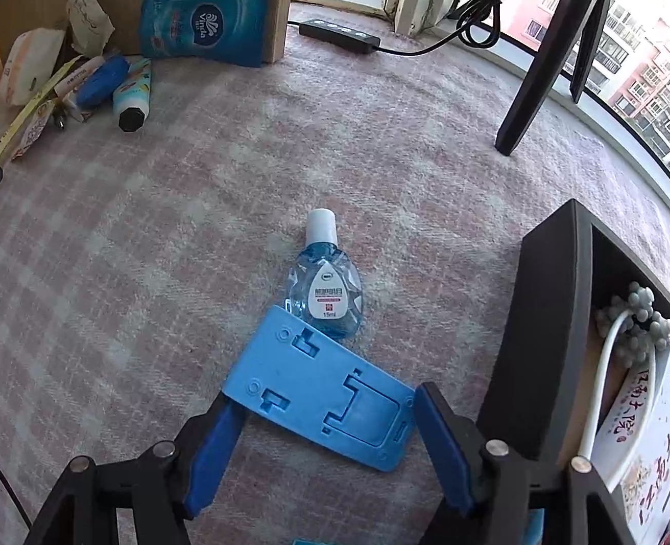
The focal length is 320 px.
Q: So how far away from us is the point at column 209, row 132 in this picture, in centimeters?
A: 16.3 cm.
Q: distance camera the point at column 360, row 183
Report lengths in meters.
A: 0.158 m.
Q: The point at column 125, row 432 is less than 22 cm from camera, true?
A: Yes.
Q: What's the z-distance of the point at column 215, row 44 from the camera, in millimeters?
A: 174 mm.
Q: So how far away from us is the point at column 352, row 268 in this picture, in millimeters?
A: 130 mm.
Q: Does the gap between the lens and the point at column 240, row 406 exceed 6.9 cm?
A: Yes.
